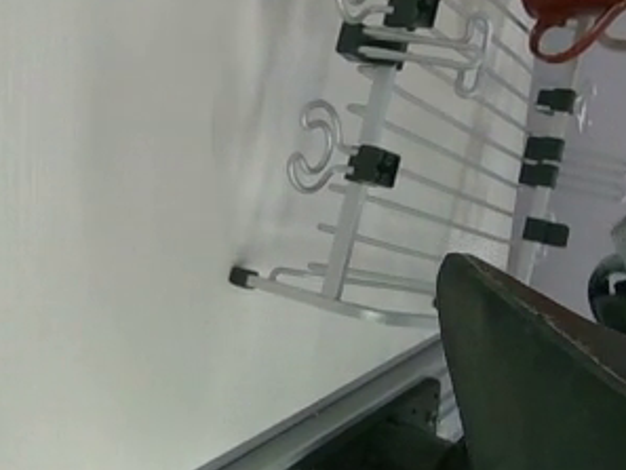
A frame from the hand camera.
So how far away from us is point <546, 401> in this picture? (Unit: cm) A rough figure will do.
11 centimetres.
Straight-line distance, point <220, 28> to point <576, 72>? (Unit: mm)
389 millimetres.
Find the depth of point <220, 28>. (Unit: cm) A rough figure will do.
44 centimetres.
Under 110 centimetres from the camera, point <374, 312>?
Yes.
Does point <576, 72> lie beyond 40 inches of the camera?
No.
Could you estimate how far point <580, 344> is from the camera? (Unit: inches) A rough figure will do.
4 inches.
